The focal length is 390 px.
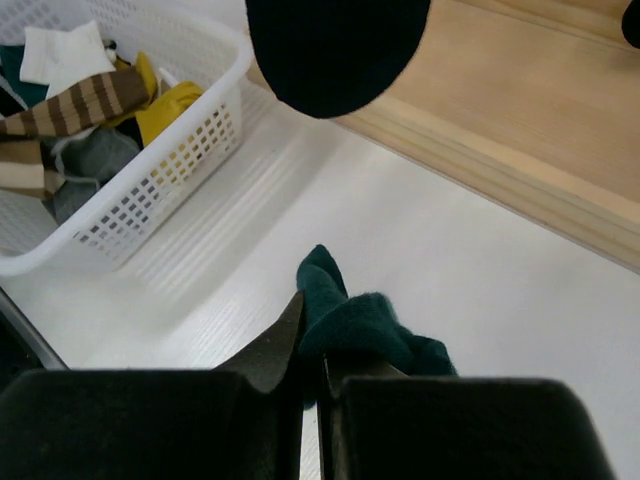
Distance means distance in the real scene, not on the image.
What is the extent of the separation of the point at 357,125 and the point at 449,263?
0.162 meters

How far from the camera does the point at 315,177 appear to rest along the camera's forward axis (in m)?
0.379

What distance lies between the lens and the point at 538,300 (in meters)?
0.296

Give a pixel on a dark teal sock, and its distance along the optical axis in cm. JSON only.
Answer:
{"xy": [365, 325], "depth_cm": 9.3}

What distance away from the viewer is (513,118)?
1.212 ft

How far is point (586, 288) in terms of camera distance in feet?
0.963

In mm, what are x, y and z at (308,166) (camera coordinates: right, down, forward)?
(-11, -76, 387)

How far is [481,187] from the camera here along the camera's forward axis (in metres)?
0.333

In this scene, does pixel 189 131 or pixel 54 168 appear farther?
pixel 54 168

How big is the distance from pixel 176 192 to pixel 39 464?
1.163 ft

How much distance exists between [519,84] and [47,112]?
18.93 inches

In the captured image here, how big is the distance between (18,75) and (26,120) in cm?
8.5

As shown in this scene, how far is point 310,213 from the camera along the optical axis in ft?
1.189

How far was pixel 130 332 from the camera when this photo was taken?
337 mm

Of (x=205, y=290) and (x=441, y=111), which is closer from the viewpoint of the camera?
(x=205, y=290)

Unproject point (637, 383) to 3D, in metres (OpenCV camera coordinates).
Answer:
(0.214, 0.095, 0.262)

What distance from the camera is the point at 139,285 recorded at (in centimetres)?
35.7

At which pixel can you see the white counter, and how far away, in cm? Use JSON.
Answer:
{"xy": [480, 290], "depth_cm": 30.6}

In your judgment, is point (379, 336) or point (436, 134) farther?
point (436, 134)
